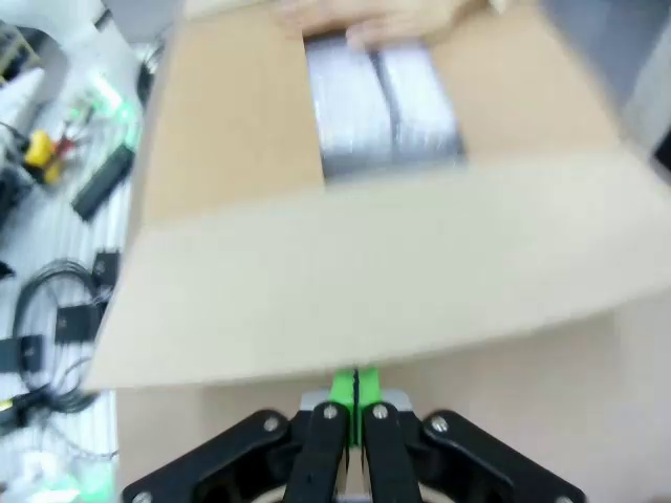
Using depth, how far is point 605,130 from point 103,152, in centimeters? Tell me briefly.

75.2 cm or so.

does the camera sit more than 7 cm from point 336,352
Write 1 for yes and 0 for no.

1

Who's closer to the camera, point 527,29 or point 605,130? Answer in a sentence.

It's point 605,130.

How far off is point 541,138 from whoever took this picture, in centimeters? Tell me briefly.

Estimated at 22.5 cm.

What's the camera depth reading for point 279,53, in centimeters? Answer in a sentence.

That's 28.0 cm.

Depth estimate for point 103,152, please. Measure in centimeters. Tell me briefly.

Looks like 60.2 cm.

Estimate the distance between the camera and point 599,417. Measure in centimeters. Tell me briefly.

24.7 cm, roughly.

